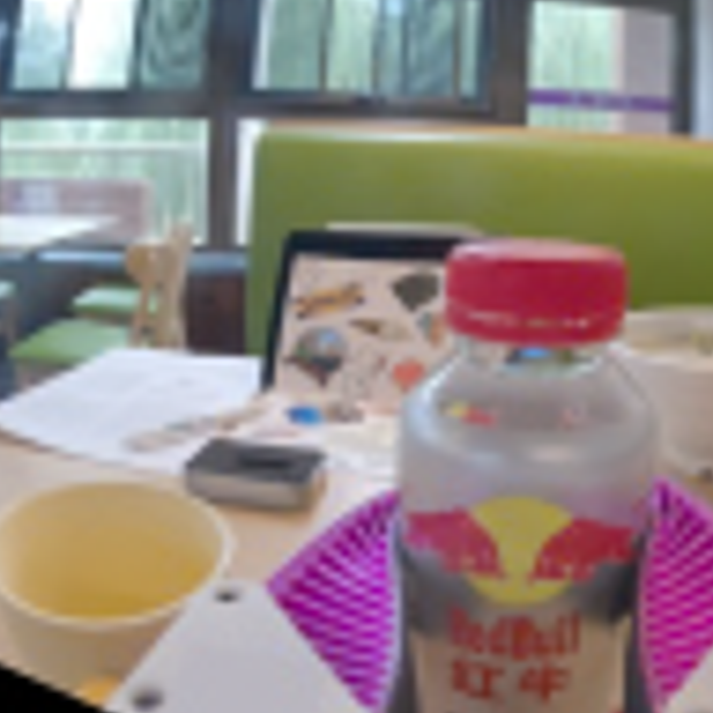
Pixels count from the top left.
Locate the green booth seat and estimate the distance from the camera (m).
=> (x=687, y=211), 1.064 m
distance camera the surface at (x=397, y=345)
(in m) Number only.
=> 0.616
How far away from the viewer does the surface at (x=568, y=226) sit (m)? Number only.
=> 1.114
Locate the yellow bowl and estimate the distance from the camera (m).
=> (x=92, y=545), 0.236 m
